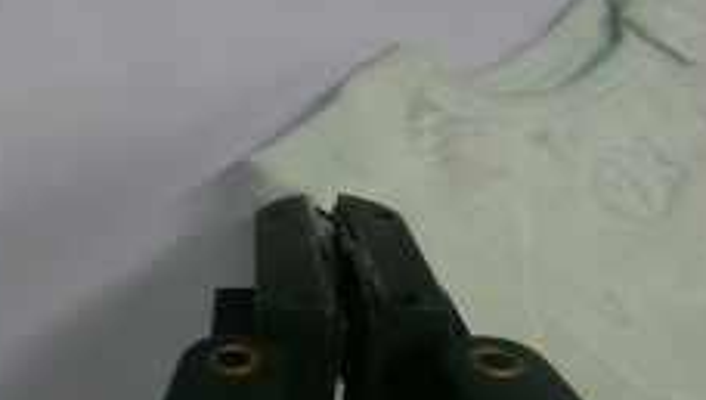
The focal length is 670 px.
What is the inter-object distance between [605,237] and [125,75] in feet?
0.390

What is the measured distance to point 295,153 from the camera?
5.80 inches

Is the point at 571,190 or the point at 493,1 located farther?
the point at 493,1

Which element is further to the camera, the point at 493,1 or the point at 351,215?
the point at 493,1

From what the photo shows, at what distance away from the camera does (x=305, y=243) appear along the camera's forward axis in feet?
0.302

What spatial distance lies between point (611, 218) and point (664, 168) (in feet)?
0.081

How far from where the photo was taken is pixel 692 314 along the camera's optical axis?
156 mm

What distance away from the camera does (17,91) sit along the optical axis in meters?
0.145

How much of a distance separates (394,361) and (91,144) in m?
0.095

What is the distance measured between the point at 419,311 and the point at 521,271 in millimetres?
80

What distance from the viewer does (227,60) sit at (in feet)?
0.549

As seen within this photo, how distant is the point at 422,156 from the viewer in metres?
0.162

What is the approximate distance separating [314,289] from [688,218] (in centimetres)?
12.4

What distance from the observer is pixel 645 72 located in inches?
7.58

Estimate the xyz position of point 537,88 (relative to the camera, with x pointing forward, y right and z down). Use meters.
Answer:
(0.189, 0.048, -0.030)

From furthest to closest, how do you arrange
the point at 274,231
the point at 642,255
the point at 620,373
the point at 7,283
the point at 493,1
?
the point at 493,1 → the point at 642,255 → the point at 620,373 → the point at 7,283 → the point at 274,231

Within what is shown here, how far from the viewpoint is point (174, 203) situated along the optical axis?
0.461 ft

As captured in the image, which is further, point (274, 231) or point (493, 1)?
point (493, 1)

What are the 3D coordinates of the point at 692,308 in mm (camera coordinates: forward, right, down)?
(157, 73, 24)

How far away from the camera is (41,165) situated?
13.6 cm

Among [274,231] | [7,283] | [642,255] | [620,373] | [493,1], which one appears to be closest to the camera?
[274,231]

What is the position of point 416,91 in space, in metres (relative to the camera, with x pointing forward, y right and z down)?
(0.165, 0.015, -0.026)

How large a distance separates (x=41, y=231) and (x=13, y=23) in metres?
0.061
